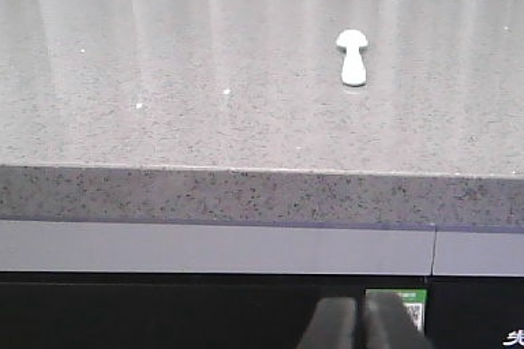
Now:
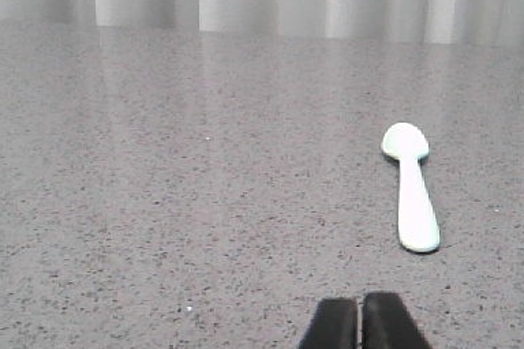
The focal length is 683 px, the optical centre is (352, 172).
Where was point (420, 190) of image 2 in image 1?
[358, 60]
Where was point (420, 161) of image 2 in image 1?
[361, 49]
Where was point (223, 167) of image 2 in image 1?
[233, 53]
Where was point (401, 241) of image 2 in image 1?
[342, 81]
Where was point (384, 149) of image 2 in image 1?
[337, 44]
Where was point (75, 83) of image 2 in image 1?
[125, 14]
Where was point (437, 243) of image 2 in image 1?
[364, 81]
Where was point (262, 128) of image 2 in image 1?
[258, 37]
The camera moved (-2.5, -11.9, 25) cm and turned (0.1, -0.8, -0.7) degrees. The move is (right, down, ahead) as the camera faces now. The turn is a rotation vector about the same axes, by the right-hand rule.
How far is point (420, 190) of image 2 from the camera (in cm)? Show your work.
In image 1: (358, 60)
Lens distortion: small
With the camera's turn undone = (358, 60) rotated by (-0.1, 0.8, 0.7) degrees = (369, 61)
Shift in y = 61 - 190 = -129 px
Pixels from centre = 61 - 172 = -111 px
Depth = (focal length * move down - pixels from centre * move ahead) / shift = (683 * (-11.9) - (-111) * 25) / (-129) = (-8127.7 - (-2775)) / (-129) = -5352.7 / (-129) = 41.5 cm
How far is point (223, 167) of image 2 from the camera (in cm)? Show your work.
In image 1: (233, 53)
Lens distortion: small
With the camera's turn undone = (233, 53) rotated by (-0.1, 0.8, 0.7) degrees = (244, 53)
Shift in y = 53 - 167 = -114 px
Pixels from centre = 53 - 172 = -119 px
Depth = (focal length * move down - pixels from centre * move ahead) / shift = (683 * (-11.9) - (-119) * 25) / (-114) = (-8127.7 - (-2975)) / (-114) = -5152.7 / (-114) = 45.2 cm
